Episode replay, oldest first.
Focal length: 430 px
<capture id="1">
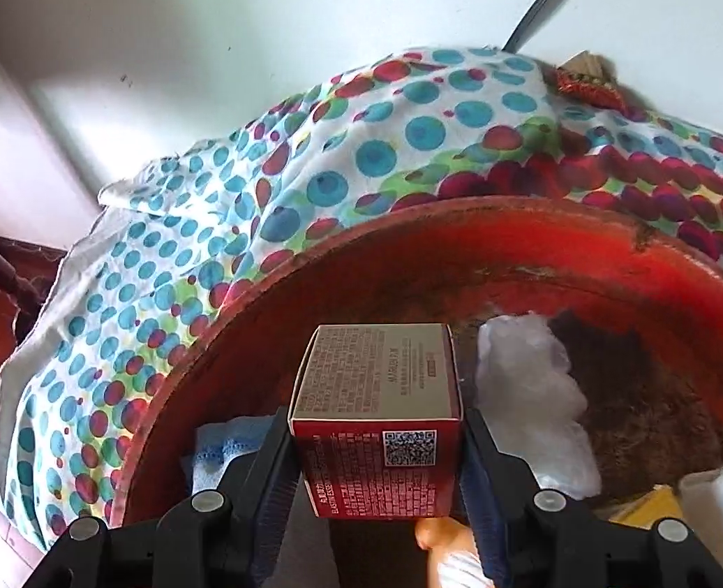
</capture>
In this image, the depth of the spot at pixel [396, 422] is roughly 10.0 cm.
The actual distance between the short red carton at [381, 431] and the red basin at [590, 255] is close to 14.9 cm.
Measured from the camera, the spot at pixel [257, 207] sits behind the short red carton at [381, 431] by 23.2 cm.
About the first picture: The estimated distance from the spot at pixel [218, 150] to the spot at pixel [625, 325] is 44.2 cm.
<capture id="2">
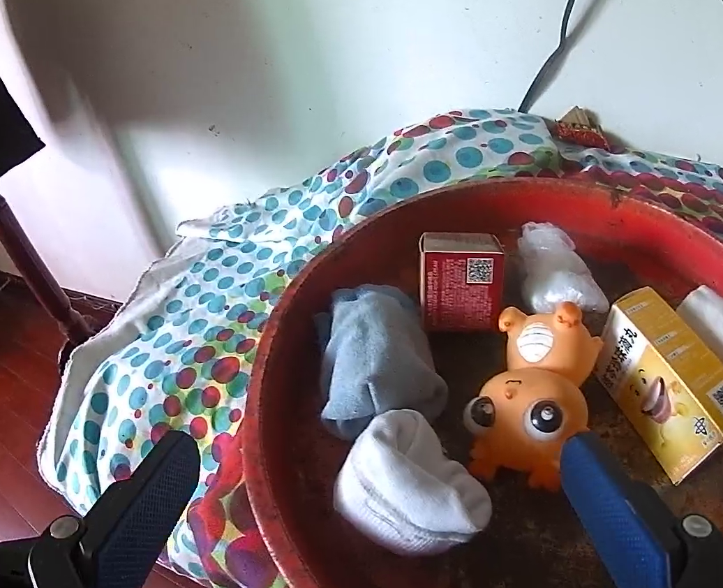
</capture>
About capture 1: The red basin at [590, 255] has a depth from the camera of 19.0 cm.
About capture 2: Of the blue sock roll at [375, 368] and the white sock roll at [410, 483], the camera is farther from the blue sock roll.
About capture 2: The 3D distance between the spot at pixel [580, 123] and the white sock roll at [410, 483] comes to 43.8 cm.
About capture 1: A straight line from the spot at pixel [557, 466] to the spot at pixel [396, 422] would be 6.7 cm long.
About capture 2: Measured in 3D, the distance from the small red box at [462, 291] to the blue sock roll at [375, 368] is 6.8 cm.
